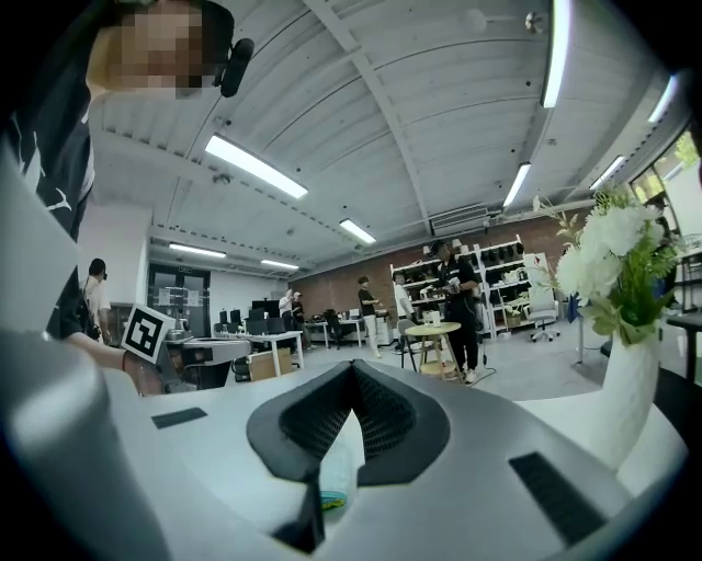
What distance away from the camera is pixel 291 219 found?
3015 mm

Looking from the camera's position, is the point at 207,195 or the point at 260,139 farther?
the point at 207,195

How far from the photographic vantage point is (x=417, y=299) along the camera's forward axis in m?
3.825

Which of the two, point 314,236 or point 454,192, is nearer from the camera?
point 454,192

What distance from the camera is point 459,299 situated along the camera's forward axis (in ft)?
5.482

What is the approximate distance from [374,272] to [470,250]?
103.16 inches

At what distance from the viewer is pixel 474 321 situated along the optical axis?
5.182 ft

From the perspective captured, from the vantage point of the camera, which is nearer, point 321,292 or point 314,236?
point 314,236

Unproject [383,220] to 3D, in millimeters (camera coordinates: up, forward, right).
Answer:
(1330, 3547, 697)

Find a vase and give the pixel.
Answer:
[622, 405]

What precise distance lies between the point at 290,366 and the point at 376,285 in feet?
10.276

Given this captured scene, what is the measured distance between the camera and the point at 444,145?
1.659 m

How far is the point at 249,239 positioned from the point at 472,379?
4.797 meters

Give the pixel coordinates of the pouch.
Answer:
(329,501)

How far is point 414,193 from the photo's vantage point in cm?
268.1

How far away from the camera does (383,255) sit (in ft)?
15.672

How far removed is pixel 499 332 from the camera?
2683 millimetres

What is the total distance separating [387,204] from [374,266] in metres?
2.169

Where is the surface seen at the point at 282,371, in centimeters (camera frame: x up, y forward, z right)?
(-147.4, 235.9, -111.6)
